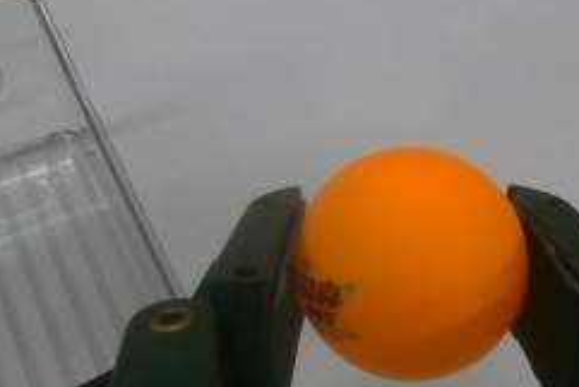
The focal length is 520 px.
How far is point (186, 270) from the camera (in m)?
0.20
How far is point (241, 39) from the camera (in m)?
0.27
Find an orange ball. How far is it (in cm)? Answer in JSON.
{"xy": [412, 251], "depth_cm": 6.2}
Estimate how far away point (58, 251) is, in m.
0.20
